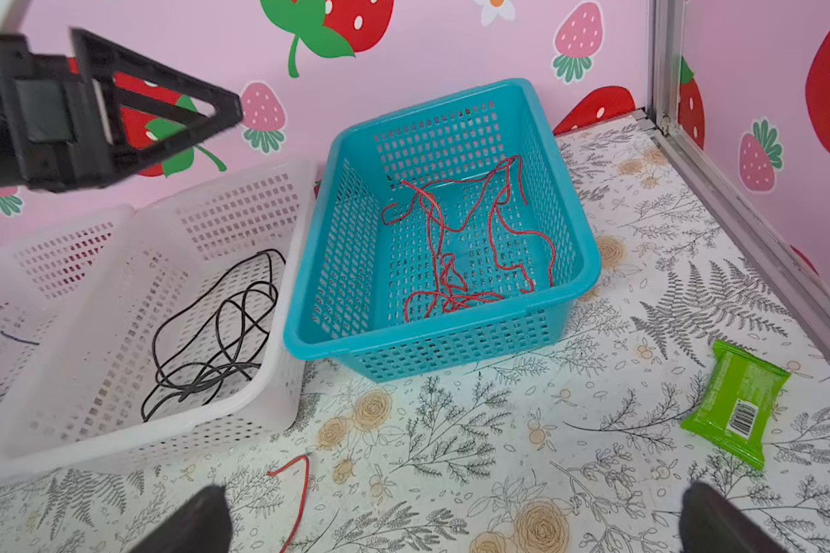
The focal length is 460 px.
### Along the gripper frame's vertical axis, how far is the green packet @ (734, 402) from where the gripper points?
Down by 15.8 centimetres

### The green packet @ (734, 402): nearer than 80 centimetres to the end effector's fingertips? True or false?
True

